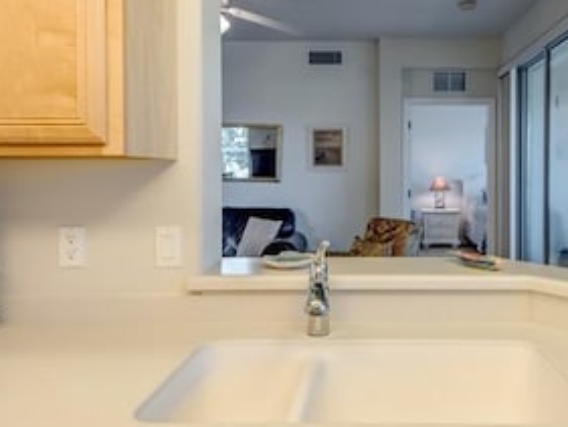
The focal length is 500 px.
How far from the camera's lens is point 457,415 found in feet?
4.30

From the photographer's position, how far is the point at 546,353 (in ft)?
3.92

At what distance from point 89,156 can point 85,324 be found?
1.94 feet

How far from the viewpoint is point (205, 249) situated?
1.66 meters

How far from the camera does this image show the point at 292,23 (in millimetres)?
4984

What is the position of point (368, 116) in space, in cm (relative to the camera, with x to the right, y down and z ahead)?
(104, -114, 566)

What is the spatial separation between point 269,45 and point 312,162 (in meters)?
1.42

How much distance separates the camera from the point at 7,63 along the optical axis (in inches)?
49.9

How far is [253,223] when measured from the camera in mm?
5581

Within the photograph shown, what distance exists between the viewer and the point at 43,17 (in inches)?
48.9

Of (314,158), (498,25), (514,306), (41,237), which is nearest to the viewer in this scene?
(514,306)

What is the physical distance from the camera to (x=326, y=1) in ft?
13.9

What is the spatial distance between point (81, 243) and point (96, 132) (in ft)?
1.75

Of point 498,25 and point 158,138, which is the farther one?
point 498,25

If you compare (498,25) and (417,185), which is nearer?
(498,25)

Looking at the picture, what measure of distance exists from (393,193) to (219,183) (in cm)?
395

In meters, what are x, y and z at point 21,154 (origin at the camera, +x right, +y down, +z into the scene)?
(-0.59, -0.15, 1.32)

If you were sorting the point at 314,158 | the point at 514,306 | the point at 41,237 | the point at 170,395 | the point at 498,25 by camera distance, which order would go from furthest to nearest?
1. the point at 314,158
2. the point at 498,25
3. the point at 41,237
4. the point at 514,306
5. the point at 170,395

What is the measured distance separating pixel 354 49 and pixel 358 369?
4.87 m

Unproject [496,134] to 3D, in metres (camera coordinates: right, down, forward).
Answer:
(2.43, -0.90, 5.25)

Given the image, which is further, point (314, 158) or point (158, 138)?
point (314, 158)

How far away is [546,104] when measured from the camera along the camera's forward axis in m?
3.93

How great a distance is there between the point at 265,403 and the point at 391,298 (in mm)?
446
